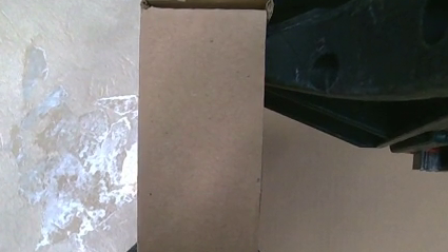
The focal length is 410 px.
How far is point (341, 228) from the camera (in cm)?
22.5
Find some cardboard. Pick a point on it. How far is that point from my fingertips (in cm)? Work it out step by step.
Where the fingertips would meet: pixel (199, 245), depth ≈ 14.8 cm
Cardboard: pixel (201, 41), depth ≈ 9.4 cm
Ahead = object depth − fingertip depth = 9.4 − 14.8 = -5.4 cm
Right of the fingertips ≈ 0.4 cm
Down from the fingertips ≈ -5.6 cm
Straight-line distance = √(ahead² + right² + down²) = √((-5.4)² + 0.4² + (-5.6)²) = 7.8 cm
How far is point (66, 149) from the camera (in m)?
0.24
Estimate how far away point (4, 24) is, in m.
0.24
